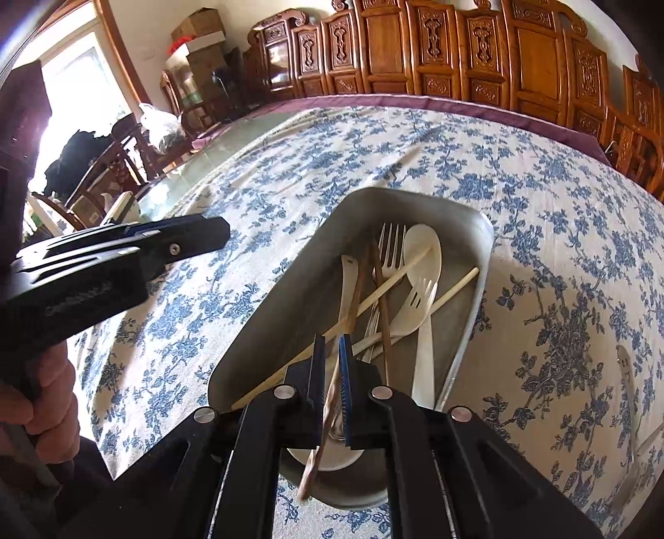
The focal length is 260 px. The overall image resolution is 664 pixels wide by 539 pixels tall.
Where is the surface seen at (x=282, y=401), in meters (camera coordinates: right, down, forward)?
(-0.015, 0.038, 0.073)

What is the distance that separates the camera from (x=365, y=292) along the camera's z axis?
0.195 metres

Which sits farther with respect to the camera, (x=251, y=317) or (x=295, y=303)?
(x=295, y=303)

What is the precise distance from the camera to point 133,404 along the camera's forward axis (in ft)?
0.612

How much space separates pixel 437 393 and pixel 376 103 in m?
1.073

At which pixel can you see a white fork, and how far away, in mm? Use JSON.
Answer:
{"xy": [419, 299], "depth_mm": 179}

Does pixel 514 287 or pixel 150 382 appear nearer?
pixel 514 287

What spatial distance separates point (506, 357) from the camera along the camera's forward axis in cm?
14.6

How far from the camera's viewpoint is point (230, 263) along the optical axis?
0.273 m

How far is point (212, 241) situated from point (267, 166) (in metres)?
0.339

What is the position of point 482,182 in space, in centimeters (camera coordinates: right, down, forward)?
(18.8, -12.1, 26.0)

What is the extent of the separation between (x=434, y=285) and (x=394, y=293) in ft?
0.109

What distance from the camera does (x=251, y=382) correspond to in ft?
0.519

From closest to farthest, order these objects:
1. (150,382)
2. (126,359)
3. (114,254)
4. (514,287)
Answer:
(114,254) → (514,287) → (150,382) → (126,359)

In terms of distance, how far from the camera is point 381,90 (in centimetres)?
97.1

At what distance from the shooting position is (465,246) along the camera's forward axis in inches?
7.48

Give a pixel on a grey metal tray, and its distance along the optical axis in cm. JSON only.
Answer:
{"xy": [478, 261], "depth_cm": 18.2}

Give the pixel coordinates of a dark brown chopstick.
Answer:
(328, 398)

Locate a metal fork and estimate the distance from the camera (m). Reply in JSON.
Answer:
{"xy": [392, 245], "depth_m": 0.215}

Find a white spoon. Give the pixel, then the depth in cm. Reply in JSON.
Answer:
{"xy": [430, 240], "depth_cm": 19.9}

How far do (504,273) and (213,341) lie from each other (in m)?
0.269

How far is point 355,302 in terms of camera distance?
178 millimetres
